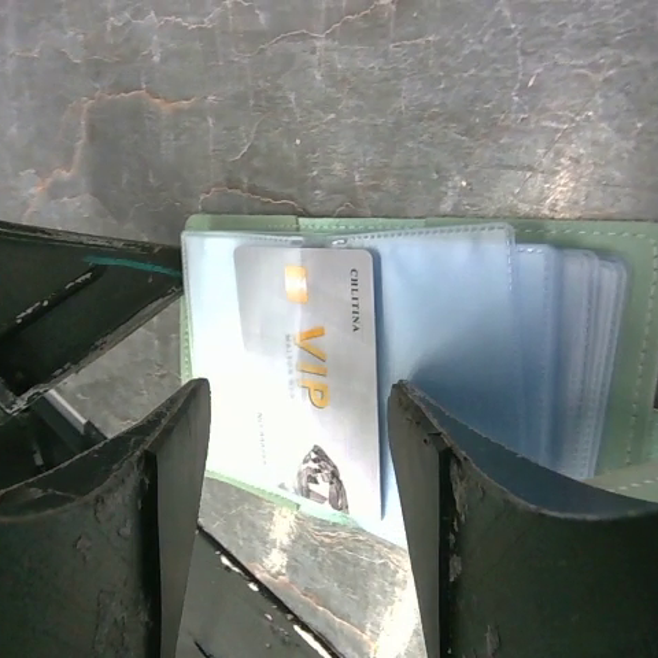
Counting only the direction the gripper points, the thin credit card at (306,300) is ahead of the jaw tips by 29 millimeters.
